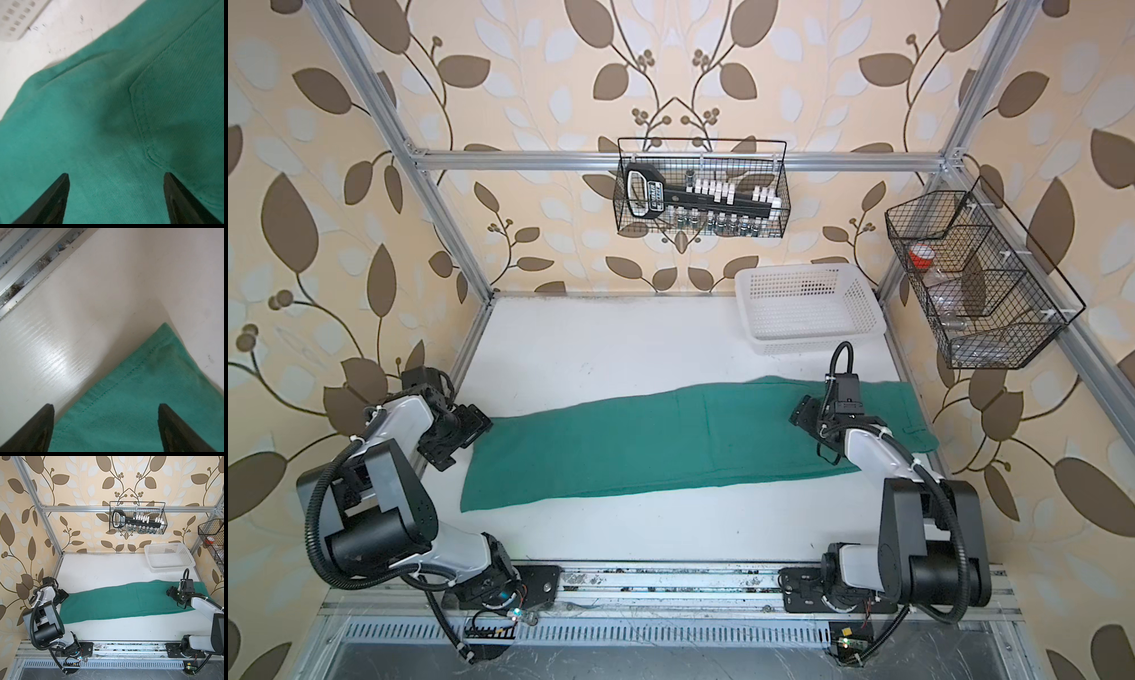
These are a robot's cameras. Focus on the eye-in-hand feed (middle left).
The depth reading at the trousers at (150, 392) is 14 cm.
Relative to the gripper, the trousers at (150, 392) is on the right.
